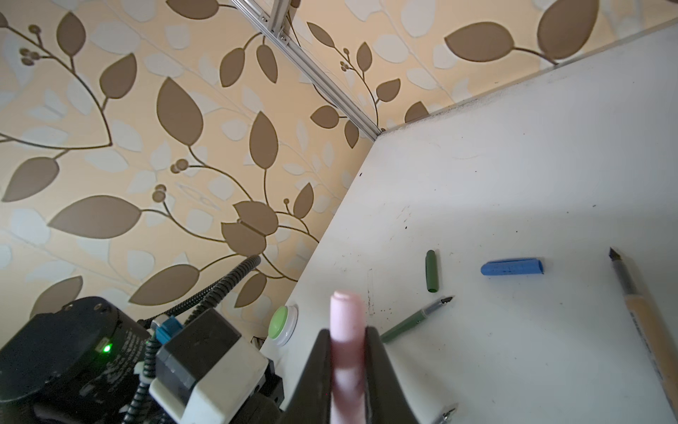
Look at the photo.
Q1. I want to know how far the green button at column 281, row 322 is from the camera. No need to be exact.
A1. approx. 56 cm

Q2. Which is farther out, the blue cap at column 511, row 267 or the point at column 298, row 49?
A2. the point at column 298, row 49

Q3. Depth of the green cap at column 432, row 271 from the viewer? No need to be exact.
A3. approx. 34 cm

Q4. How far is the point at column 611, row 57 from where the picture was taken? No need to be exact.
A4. approx. 31 cm

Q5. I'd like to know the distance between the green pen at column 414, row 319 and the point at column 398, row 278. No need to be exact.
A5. approx. 8 cm

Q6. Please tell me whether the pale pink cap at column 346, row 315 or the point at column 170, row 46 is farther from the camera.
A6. the point at column 170, row 46

